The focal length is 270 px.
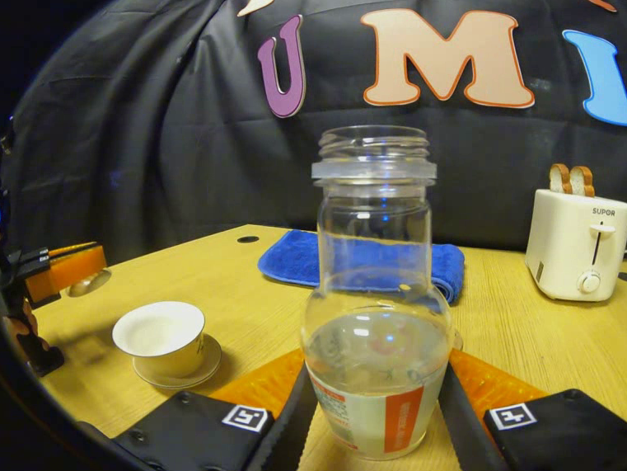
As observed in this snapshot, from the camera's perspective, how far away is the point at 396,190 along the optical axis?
0.080m

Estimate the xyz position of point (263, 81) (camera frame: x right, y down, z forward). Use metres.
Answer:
(-0.177, -0.491, 0.633)

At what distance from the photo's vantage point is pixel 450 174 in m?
0.470

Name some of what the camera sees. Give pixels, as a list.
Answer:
- open teacup [161, 335]
- water bottle [377, 292]
- bench [594, 341]

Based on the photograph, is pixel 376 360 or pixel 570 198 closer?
pixel 376 360

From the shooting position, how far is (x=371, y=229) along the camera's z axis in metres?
0.083

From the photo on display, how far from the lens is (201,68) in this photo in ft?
2.269

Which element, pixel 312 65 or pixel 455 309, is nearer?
pixel 455 309

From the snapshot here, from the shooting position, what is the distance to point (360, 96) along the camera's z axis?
514 millimetres

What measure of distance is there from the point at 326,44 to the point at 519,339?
779 mm

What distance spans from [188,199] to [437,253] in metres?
0.797

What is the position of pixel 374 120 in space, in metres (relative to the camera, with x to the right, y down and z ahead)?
(0.121, -0.287, 0.517)

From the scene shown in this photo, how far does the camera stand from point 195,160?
0.782 m

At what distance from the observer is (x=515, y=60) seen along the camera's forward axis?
0.301 meters

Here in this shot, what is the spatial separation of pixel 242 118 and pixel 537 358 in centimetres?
86.0

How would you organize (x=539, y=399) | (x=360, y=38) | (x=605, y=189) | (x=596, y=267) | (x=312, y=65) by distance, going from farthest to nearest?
(x=312, y=65), (x=360, y=38), (x=605, y=189), (x=596, y=267), (x=539, y=399)

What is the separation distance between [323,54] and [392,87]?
0.746ft

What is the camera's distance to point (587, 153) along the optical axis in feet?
0.917
